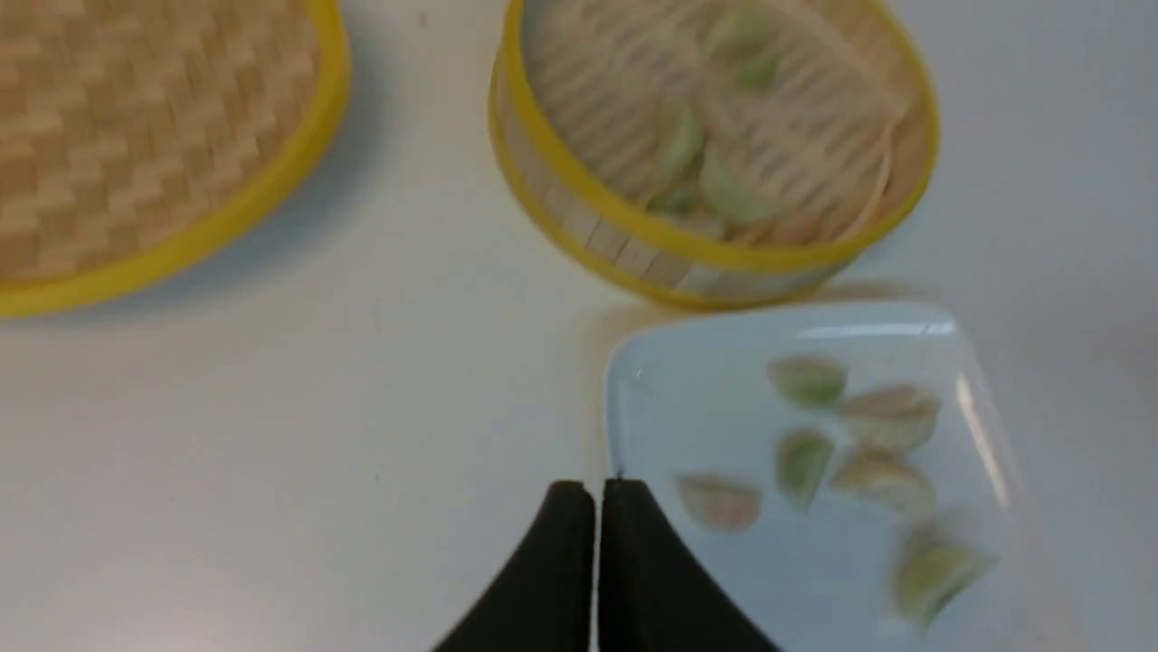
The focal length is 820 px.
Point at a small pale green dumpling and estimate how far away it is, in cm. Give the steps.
Position in the image: (806, 449)
Edges: (775, 456), (823, 475)
Size in the image = sqrt((823 - 775)^2 + (475 - 456)^2) = 52 px
Physical size ≈ 2.8 cm
Depth = focal length * physical size / size in the image = 820 * 2.8 / 52 = 44.2 cm
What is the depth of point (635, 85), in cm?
48.3
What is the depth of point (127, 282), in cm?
32.1
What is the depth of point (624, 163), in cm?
45.6
